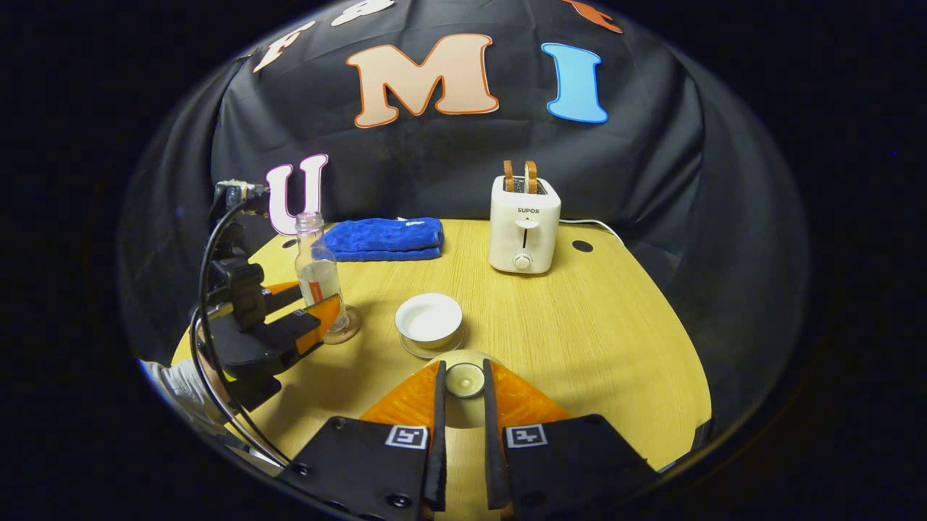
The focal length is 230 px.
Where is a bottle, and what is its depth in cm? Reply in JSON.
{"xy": [316, 278], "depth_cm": 24.6}
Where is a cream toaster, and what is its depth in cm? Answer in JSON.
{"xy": [524, 232], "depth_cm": 38.6}
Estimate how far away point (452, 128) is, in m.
0.506
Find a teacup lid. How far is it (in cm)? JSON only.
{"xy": [463, 378], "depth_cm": 12.5}
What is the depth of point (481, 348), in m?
0.301
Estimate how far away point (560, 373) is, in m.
0.252
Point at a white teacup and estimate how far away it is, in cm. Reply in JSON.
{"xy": [429, 318], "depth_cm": 30.0}
